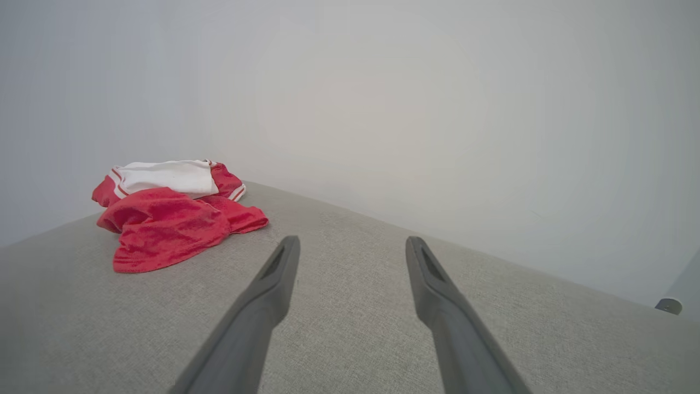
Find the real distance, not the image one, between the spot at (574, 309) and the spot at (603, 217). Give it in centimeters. About 25.2cm.
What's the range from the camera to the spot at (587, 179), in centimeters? About 44.5cm.
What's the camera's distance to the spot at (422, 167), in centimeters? About 57.2cm.
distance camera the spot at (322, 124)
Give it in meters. About 0.649m.
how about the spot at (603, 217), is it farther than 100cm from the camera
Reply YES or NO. NO.
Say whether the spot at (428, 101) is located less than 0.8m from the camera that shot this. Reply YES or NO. YES.
